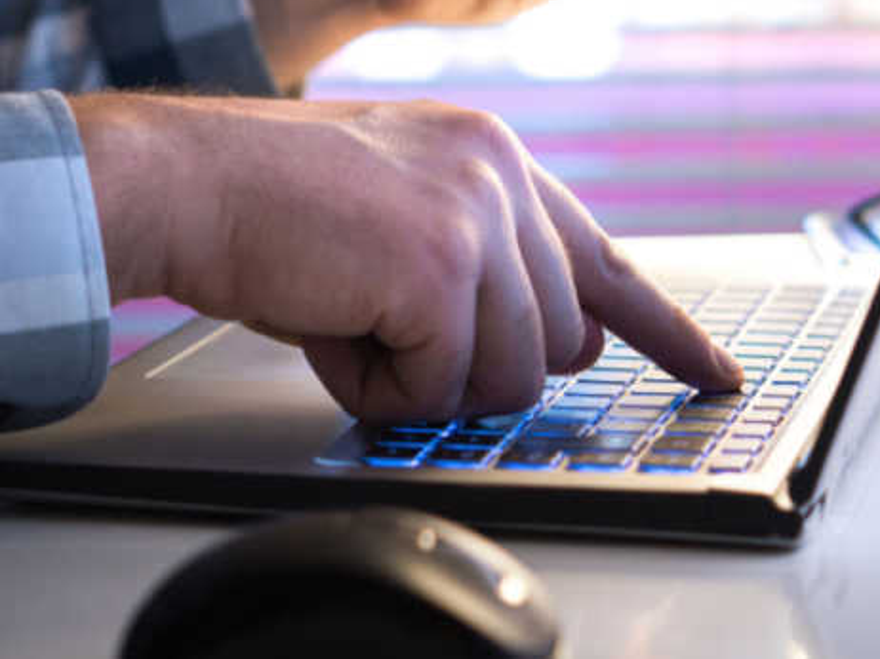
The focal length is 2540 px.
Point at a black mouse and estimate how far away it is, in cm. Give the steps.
Location: (349, 597)
Edge pixels: (140, 608), (543, 589)
Size in the image = √((543 − 140)² + (608 − 589)²) = 403 px
Real size ≈ 10.1 cm
Depth = focal length × real size ÷ size in the image = 2540 × 10.1 ÷ 403 = 63.7 cm
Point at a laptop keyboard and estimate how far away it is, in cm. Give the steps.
Location: (648, 399)
Edge pixels: (332, 459), (850, 322)
Size in the image = √((850 − 332)² + (459 − 322)²) = 536 px
Real size ≈ 17.6 cm
Depth = focal length × real size ÷ size in the image = 2540 × 17.6 ÷ 536 = 83.4 cm
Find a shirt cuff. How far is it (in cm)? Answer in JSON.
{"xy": [176, 0], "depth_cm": 129.2}
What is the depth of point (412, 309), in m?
0.807
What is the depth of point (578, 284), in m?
0.855
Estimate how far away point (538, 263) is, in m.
0.832
